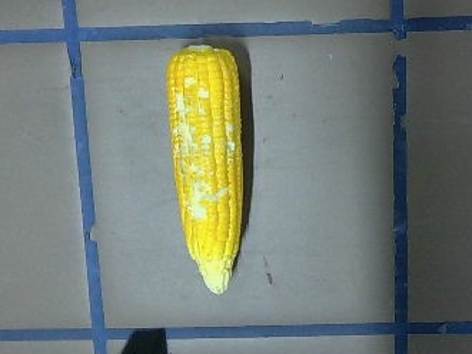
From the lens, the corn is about 44cm away.
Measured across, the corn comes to 5cm.
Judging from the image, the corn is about 18cm long.
